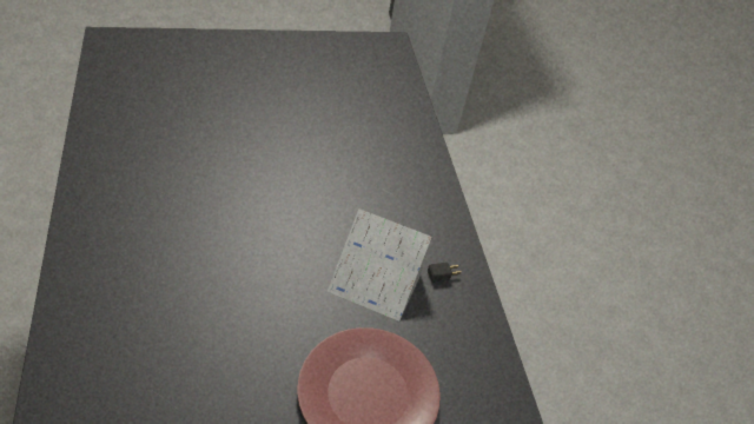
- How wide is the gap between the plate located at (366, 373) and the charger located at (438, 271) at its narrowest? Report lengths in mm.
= 131
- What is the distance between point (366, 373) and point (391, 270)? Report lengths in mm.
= 167
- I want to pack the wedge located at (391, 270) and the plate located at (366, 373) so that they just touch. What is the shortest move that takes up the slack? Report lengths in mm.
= 39
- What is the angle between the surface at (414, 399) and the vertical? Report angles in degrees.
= 69
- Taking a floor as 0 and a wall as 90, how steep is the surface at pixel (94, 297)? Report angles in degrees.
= 0
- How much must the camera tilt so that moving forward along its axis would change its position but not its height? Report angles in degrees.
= 47
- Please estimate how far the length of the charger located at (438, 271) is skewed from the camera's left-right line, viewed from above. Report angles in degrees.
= 14
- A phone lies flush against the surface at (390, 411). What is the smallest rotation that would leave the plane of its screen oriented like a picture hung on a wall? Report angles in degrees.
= 90
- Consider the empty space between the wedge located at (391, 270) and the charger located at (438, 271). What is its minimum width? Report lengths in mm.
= 12
